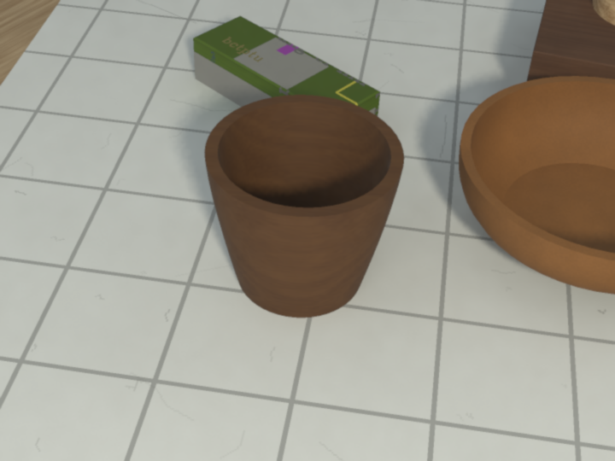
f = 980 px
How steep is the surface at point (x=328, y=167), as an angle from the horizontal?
80°
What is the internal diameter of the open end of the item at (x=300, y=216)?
0.062 meters
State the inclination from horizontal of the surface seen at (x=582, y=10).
0°
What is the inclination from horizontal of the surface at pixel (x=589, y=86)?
88°
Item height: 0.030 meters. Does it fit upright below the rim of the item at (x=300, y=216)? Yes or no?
Yes
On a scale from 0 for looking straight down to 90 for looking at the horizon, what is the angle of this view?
48°
